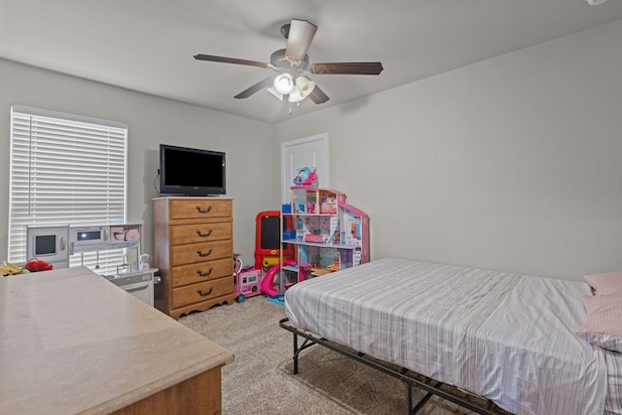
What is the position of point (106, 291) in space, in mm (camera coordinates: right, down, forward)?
(-853, 351, 1248)

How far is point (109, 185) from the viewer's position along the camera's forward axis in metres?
3.28

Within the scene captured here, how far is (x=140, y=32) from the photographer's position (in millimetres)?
2244

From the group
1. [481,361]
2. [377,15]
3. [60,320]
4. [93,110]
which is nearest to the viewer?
[60,320]

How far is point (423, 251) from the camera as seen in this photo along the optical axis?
3.23 meters

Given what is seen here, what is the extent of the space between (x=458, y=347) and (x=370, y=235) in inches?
86.4

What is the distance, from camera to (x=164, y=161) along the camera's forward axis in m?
3.38

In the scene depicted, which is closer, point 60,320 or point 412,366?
point 60,320

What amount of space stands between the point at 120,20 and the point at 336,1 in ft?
4.96

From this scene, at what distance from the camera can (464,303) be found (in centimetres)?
184

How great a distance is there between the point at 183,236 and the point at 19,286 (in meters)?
2.00

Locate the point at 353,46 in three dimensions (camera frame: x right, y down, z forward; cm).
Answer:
(35, -134, 250)

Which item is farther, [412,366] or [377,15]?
[377,15]

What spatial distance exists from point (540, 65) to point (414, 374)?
8.86 feet

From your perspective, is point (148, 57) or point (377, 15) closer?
point (377, 15)

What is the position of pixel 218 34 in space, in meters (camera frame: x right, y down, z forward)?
(-0.71, -1.33, 2.30)

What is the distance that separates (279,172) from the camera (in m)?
4.73

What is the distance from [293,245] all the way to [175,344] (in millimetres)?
3521

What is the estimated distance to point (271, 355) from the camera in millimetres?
2545

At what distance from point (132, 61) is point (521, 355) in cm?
348

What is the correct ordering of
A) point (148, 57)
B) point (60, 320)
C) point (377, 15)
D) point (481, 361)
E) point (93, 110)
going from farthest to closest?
1. point (93, 110)
2. point (148, 57)
3. point (377, 15)
4. point (481, 361)
5. point (60, 320)

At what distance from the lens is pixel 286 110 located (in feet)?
13.6

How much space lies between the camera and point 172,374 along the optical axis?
2.12 ft
